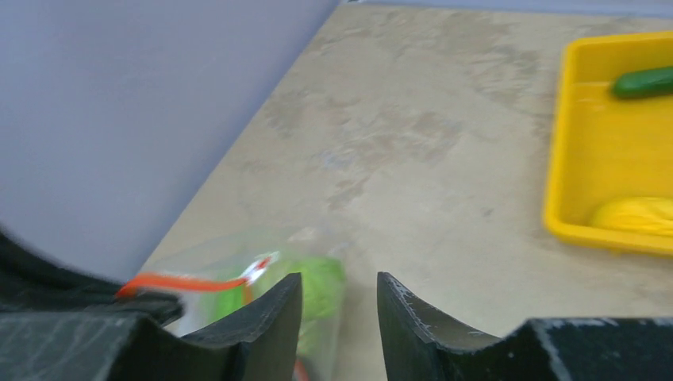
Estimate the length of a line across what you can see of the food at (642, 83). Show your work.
Real span ≈ 2.9 cm
Opposite edges: (641, 71), (644, 97)
Span in the image = √((644 - 641)² + (97 - 71)²) = 26 px
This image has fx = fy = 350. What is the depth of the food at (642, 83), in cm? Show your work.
Depth = focal length × real span / span in the image = 350 × 2.9 / 26 = 39.0 cm
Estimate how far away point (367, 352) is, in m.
0.393
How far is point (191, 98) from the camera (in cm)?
60.2
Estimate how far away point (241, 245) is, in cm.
54.0
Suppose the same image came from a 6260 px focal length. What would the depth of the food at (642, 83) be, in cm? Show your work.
Depth = focal length × real span / span in the image = 6260 × 2.9 / 26 = 698.2 cm
